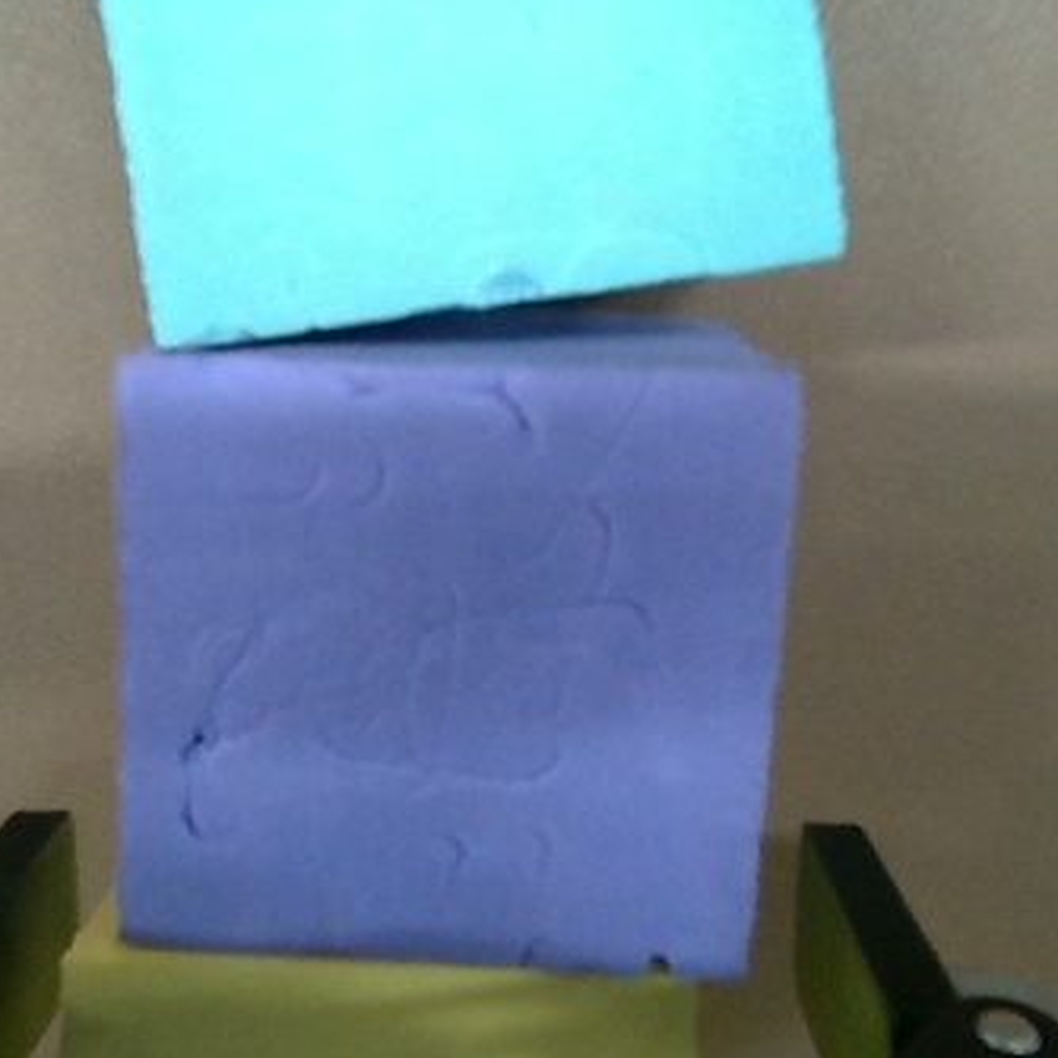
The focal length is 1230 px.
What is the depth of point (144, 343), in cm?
16.5
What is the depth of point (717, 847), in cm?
11.4
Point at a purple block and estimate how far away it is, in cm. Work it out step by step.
Pixel: (454, 571)
Edges: (124, 614), (778, 652)
Span in the image = √((778 - 124)² + (652 - 614)²) = 655 px
True span ≈ 5.9 cm
Depth = focal length · true span / span in the image = 1230 · 5.9 / 655 = 11.1 cm
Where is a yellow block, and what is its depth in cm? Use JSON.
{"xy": [201, 1056], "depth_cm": 11.8}
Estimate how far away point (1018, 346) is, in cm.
16.3
